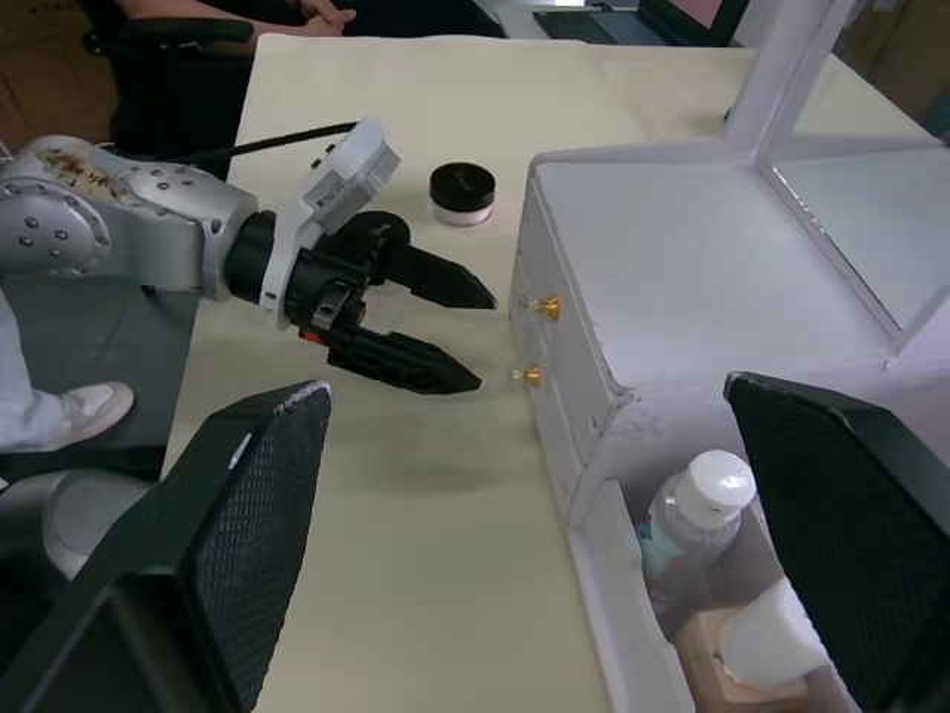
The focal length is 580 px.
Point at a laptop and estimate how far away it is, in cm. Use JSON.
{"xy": [591, 28], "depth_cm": 108.5}
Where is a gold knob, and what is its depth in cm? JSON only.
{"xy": [523, 375], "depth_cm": 32.9}
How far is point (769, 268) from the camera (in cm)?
26.9
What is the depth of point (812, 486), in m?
0.08
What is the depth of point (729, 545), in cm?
20.9
